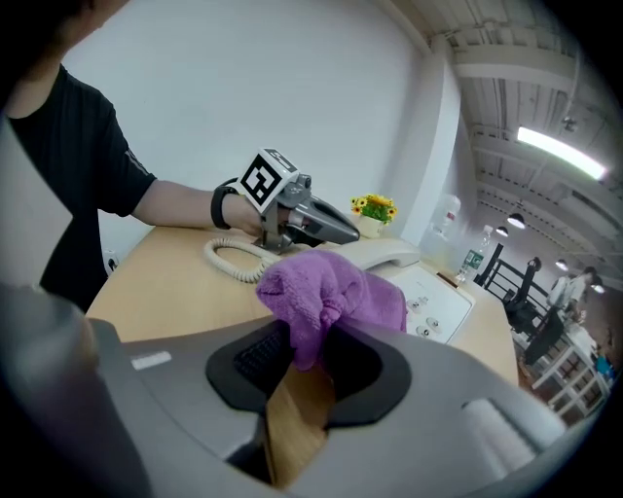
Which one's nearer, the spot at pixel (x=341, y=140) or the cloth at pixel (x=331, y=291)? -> the cloth at pixel (x=331, y=291)
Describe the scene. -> A gripper's jaws are at a cloth on a light wooden desk, next to a corded phone, a small pot of flowers and bottles. A person in a dark T-shirt sits on the left, holding another gripper-like device with a black-and-white marker cube. Behind the desk is a pale wall, and on the right a larger room with hanging lamps and people in the background.
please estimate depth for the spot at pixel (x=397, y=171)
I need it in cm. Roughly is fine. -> 109 cm
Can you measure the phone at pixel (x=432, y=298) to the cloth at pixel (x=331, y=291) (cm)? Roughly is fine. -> 15 cm
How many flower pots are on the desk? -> One
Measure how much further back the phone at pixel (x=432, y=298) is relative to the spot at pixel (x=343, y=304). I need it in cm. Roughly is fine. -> 5 cm
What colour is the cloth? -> Purple
